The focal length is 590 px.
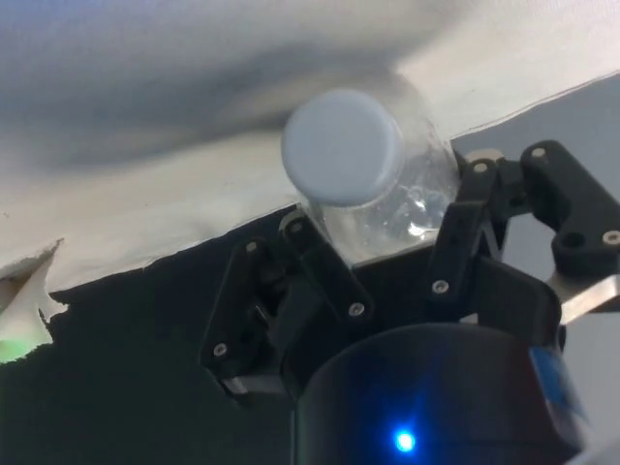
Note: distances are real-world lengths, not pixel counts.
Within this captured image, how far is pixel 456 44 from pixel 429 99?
0.355 ft

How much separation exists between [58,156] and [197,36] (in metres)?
0.08

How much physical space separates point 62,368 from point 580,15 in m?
0.82

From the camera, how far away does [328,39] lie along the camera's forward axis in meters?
0.17

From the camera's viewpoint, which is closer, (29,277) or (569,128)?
(29,277)

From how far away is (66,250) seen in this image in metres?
0.41

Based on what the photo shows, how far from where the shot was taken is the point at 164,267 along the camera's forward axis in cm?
90.2

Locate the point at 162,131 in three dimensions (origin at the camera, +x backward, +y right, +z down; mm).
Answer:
(-198, -50, -37)

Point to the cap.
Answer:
[341,148]

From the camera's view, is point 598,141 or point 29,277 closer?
point 29,277

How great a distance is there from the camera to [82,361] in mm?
869

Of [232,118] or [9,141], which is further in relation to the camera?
[232,118]

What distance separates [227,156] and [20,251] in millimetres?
144

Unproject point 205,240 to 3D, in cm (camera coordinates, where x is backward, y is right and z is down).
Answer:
(-87.5, -15.8, -0.3)

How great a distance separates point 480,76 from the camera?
316 mm

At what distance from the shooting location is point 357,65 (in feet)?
0.67

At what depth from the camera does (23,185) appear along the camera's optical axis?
0.20 m

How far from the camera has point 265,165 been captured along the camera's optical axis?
0.36 m
